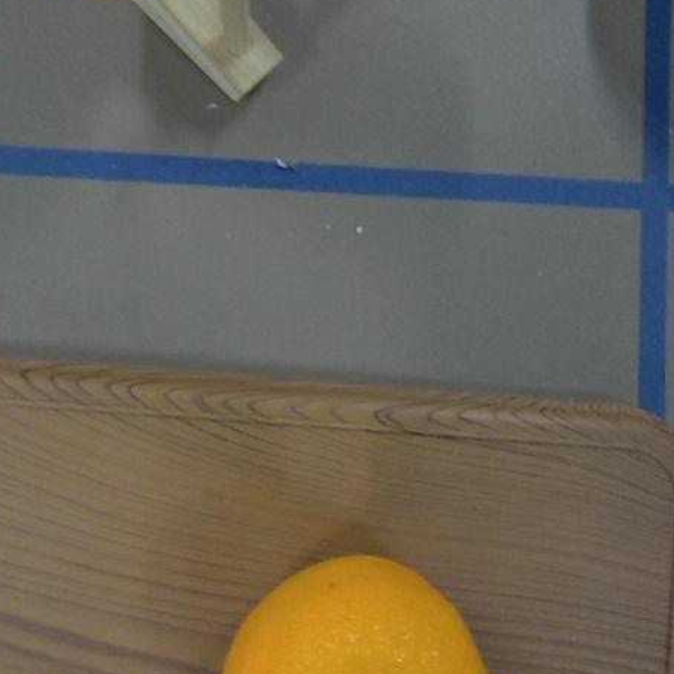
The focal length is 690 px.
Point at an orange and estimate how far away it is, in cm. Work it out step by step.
Location: (354, 625)
Edges: (243, 624), (464, 624)
Size in pixels = 464 − 243 = 221 px
Real size ≈ 6.4 cm
Depth = focal length × real size ÷ size in pixels = 690 × 6.4 ÷ 221 = 20.0 cm
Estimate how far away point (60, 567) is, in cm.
22.0
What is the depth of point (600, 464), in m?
0.232
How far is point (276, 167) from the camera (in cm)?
24.3
